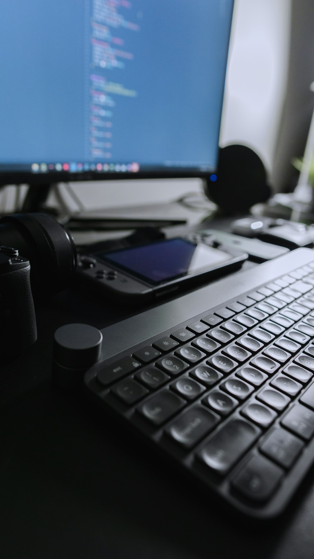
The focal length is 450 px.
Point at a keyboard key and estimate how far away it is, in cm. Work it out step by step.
Position in the image: (228, 445)
Edges: (207, 465), (252, 425)
Span in the image = √((252 - 207)² + (465 - 425)²) = 60 px
Physical span ≈ 3.4 cm
Distance from the camera = focal length · physical span / span in the image = 450 · 3.4 / 60 = 25.5 cm
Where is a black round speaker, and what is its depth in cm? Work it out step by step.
Position in the image: (238, 180)
Edges: (232, 214), (244, 145)
Span in the image = √((244 - 232)² + (214 - 145)²) = 70 px
Physical span ≈ 12.1 cm
Distance from the camera = focal length · physical span / span in the image = 450 · 12.1 / 70 = 77.8 cm
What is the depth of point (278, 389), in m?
0.291
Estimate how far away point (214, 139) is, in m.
0.655
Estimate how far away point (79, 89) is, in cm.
48.2
